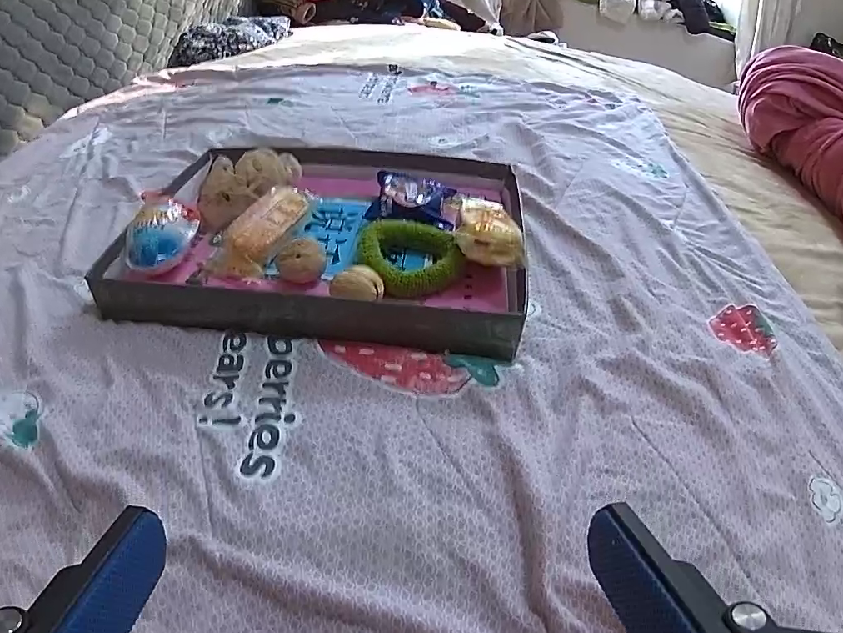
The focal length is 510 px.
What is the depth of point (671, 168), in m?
0.544
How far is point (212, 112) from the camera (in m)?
0.645
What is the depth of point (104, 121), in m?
0.652
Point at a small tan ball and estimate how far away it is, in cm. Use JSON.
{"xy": [359, 284], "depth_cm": 31.3}
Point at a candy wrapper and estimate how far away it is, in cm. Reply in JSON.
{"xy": [165, 228], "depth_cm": 33.6}
